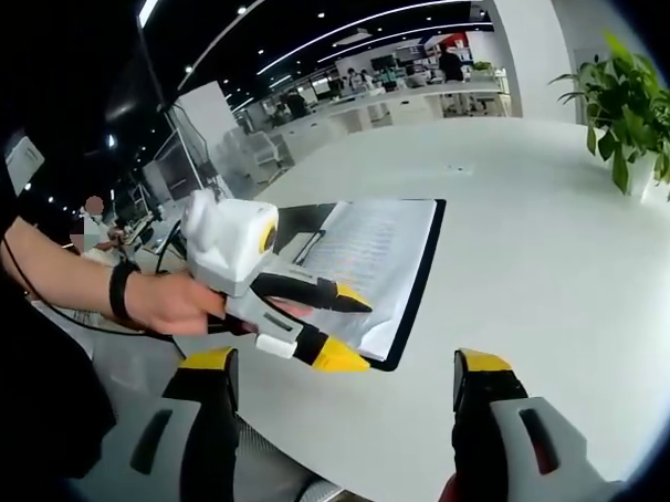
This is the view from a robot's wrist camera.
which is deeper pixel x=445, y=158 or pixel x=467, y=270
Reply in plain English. Pixel x=445, y=158 is the farther one.
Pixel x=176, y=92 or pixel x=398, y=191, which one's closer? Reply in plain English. The closer one is pixel x=398, y=191.
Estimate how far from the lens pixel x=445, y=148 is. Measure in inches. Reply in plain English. Depth: 22.6 inches.
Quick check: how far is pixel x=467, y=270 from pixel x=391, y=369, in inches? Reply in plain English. The distance is about 6.1 inches.
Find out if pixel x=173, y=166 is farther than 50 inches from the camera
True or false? False.
